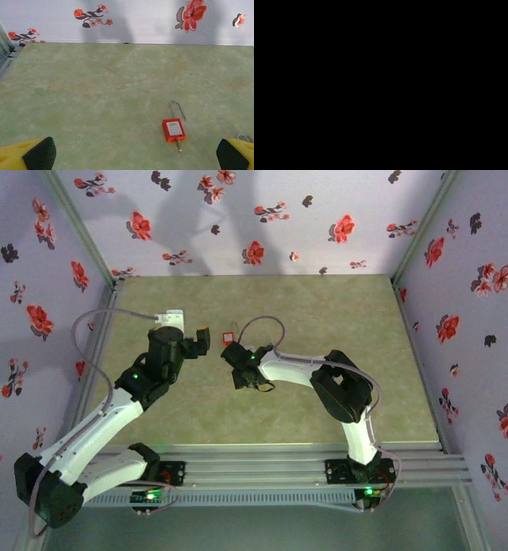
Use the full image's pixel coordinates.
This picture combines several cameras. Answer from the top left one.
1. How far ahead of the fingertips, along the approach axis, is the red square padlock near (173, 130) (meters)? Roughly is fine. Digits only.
0.20
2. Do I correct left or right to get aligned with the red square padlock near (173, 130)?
right
